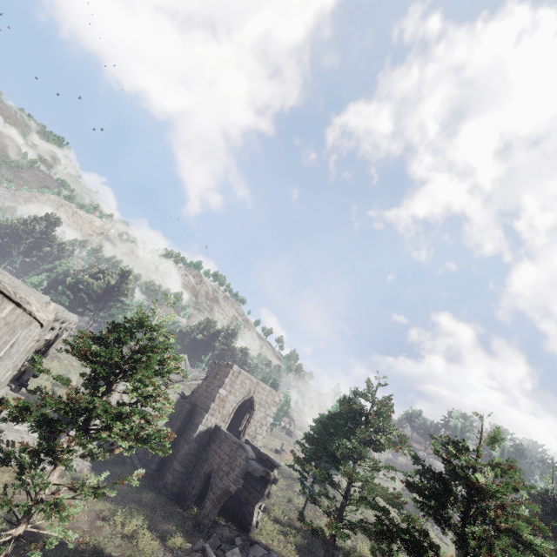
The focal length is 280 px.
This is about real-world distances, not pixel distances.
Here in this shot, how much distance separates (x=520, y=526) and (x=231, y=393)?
771 inches

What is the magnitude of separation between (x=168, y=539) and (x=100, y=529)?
3.39 m

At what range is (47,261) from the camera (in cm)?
6531

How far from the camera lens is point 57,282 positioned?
5547 centimetres

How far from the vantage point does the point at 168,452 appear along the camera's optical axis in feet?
31.3

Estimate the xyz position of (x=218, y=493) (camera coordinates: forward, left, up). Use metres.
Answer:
(17.05, 3.70, -13.13)

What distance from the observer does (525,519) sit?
7.70 metres

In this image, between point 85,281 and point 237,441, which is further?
point 85,281

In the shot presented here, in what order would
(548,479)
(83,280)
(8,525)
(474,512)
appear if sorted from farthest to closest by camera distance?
1. (83,280)
2. (548,479)
3. (8,525)
4. (474,512)

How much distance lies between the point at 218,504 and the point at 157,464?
7713 mm

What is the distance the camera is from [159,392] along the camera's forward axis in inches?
445

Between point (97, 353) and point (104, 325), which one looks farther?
point (104, 325)

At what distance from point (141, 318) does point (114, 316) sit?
4083 centimetres

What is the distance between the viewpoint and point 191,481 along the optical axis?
779 inches

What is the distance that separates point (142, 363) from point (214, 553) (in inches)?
434

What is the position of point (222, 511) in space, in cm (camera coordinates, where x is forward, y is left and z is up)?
(1942, 391, -1624)

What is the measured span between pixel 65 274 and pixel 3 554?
201 feet

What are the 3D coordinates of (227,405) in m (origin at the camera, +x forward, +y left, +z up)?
(22.89, 4.18, -10.41)

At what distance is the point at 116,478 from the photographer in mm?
19062

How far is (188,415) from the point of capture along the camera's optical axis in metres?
23.6

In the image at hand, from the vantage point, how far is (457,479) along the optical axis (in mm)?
9383

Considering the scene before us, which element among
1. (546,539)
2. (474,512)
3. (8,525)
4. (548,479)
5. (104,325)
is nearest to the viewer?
(474,512)

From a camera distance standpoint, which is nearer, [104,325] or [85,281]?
[85,281]
